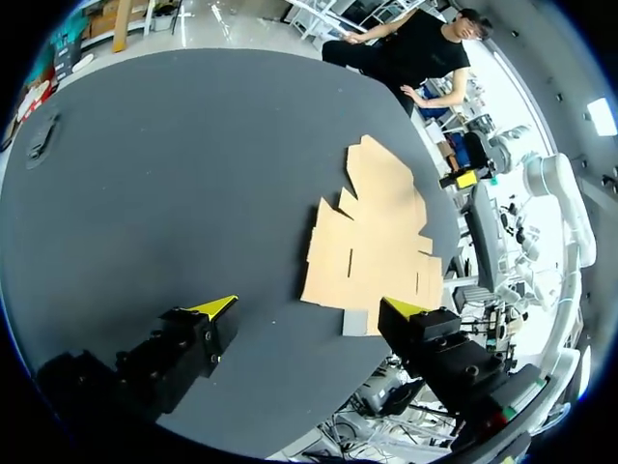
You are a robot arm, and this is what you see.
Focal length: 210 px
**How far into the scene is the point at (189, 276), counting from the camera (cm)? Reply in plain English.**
The z-distance from the camera to the point at (189, 276) is 17.8cm.

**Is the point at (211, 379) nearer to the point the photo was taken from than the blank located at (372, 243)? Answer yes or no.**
Yes.

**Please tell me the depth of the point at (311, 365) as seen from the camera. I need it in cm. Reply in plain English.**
The camera's distance to the point at (311, 365) comes out to 21.9cm.

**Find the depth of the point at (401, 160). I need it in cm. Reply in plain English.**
The range from the camera to the point at (401, 160) is 47.2cm.

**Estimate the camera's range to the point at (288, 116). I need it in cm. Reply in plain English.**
The point at (288, 116) is at a depth of 30.4cm.

